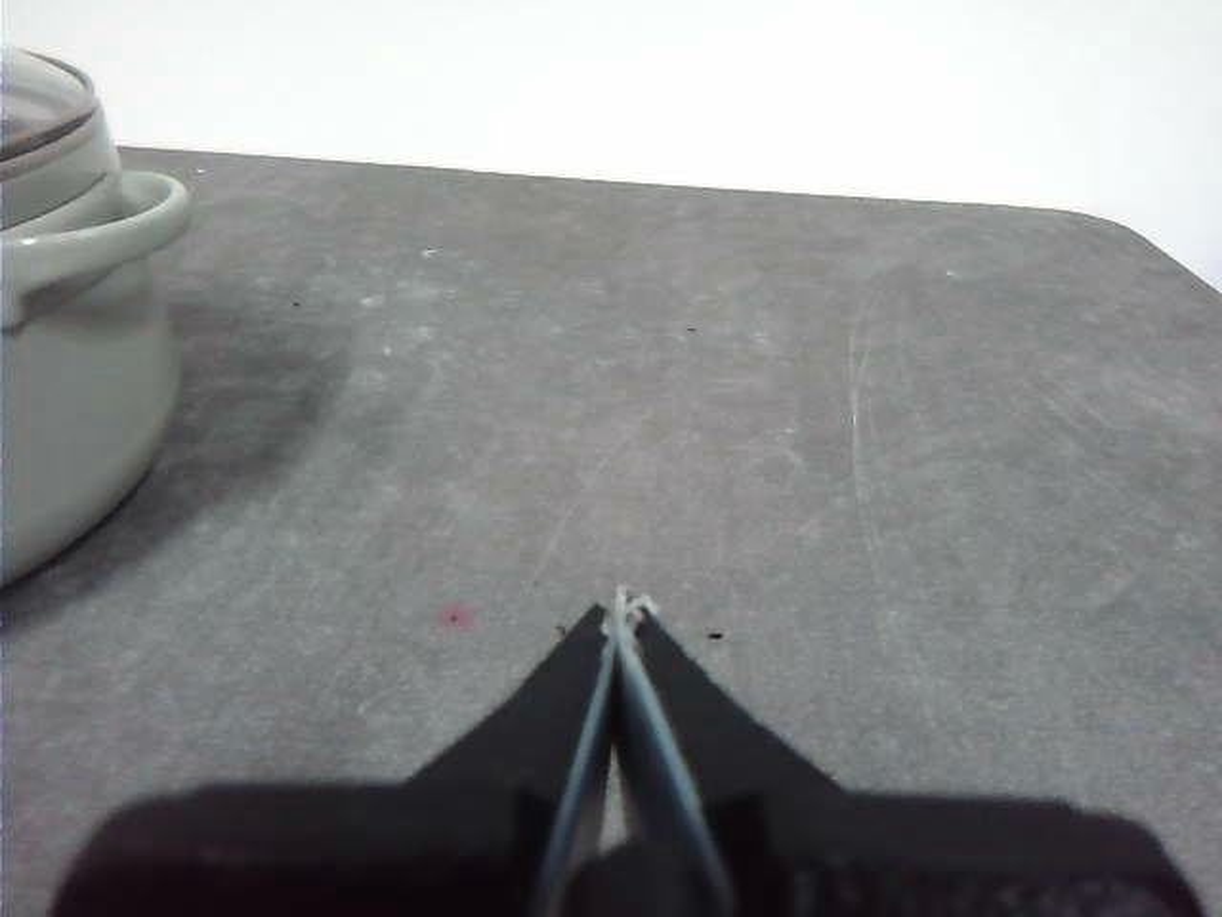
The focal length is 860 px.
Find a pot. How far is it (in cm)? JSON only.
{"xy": [65, 362], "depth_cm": 26.1}
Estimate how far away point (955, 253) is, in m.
0.628
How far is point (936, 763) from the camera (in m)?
0.257
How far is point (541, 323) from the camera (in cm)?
48.9
